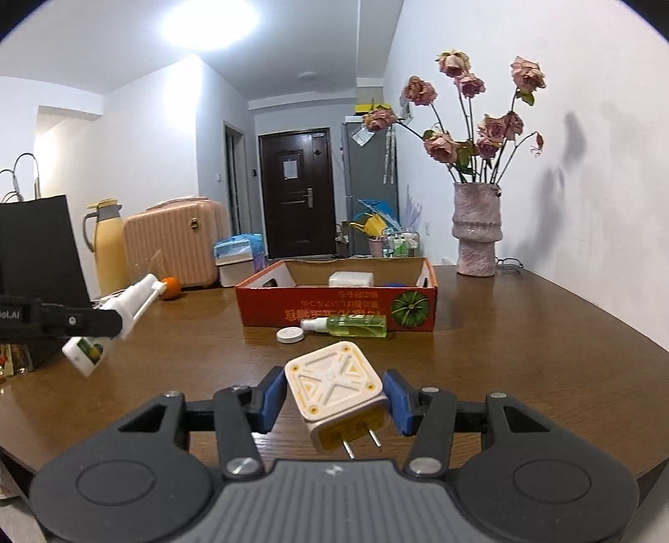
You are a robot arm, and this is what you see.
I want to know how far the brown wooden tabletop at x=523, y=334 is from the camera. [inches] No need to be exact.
17 in
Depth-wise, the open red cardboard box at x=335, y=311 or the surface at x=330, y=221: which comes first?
the open red cardboard box at x=335, y=311
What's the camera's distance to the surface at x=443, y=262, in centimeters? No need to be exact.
175 cm
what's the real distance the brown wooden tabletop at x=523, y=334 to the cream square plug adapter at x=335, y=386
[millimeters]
419 mm
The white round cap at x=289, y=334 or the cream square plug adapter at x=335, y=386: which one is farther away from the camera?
the white round cap
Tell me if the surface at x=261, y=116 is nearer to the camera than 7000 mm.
yep
